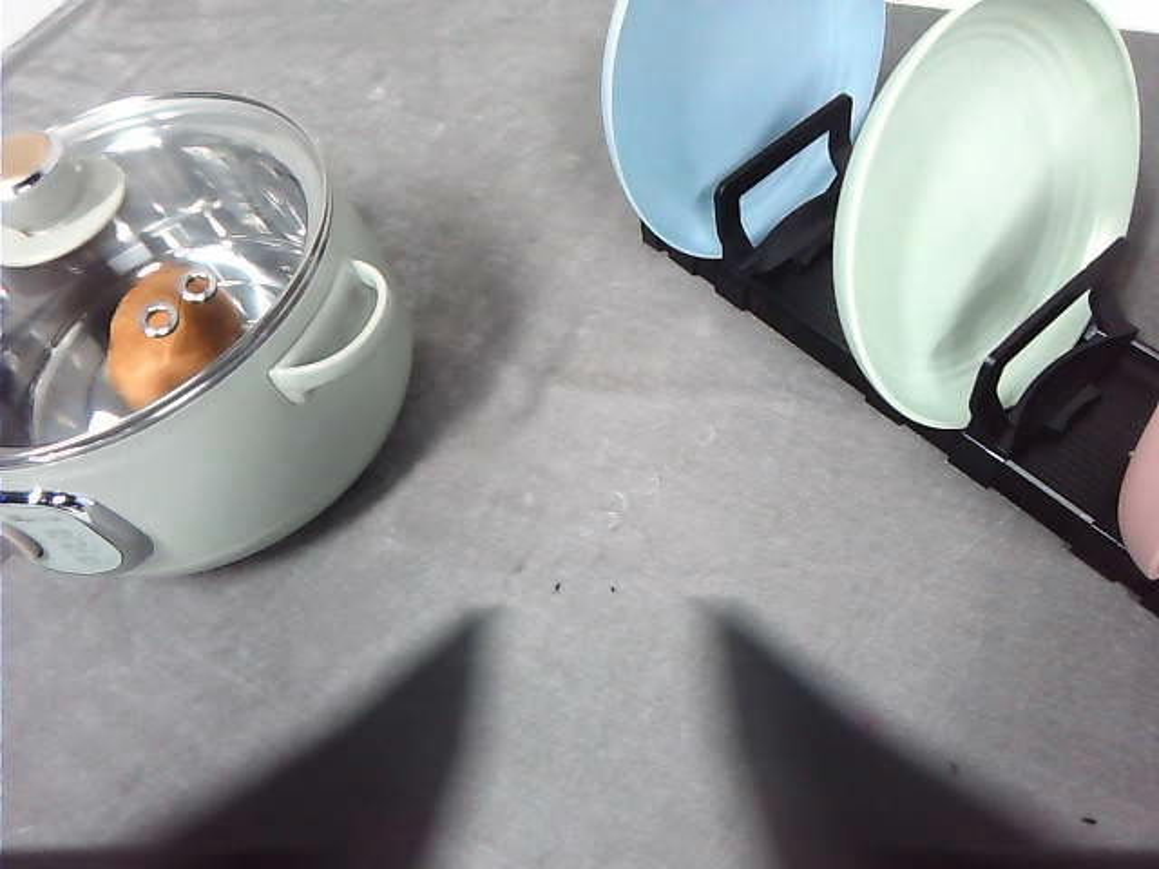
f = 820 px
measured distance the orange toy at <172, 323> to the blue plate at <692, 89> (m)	0.303
